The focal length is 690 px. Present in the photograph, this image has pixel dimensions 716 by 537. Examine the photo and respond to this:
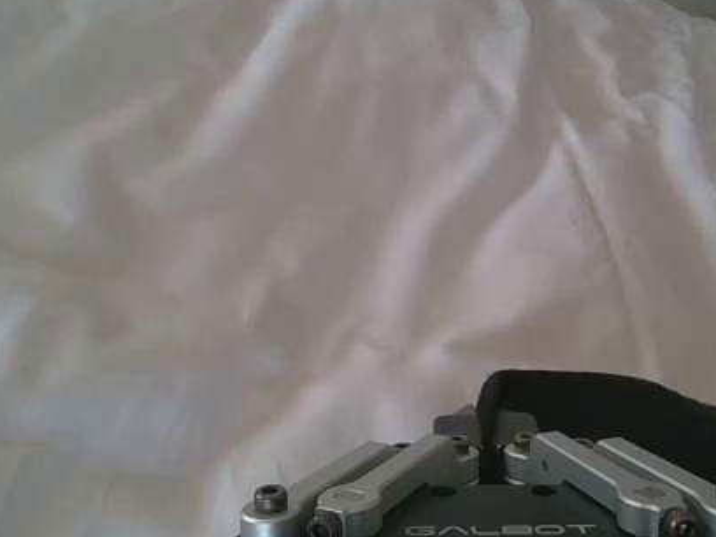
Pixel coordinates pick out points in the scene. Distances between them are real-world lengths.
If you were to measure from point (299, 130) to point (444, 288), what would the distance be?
0.12m

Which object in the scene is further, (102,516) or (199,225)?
(199,225)

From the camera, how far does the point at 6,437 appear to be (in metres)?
0.19

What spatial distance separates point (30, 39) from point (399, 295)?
0.21 meters

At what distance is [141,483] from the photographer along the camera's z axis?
0.628 feet

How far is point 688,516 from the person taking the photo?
0.421 feet

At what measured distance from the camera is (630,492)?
13.4 centimetres

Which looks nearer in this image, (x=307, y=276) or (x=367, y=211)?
(x=307, y=276)

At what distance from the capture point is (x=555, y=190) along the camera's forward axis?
389 mm

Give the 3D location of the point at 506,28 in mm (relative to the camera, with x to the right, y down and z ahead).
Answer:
(133, -214, 604)

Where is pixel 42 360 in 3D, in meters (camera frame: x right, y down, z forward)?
(-0.089, 0.026, 0.209)

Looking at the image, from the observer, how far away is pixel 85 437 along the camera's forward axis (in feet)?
0.64

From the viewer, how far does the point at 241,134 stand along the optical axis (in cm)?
34.9

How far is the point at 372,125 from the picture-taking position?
0.40m

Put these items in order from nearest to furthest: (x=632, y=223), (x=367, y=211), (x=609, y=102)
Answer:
(x=367, y=211), (x=632, y=223), (x=609, y=102)

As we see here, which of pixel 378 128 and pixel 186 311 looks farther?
pixel 378 128

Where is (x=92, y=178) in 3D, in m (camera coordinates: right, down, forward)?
(-0.104, -0.036, 0.289)

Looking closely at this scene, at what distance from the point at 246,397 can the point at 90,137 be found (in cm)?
14.8

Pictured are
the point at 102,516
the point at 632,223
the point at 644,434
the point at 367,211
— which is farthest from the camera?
the point at 632,223

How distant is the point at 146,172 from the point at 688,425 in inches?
9.39

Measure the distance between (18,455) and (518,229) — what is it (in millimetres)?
245

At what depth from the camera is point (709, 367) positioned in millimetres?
302

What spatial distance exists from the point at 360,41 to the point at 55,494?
373 millimetres
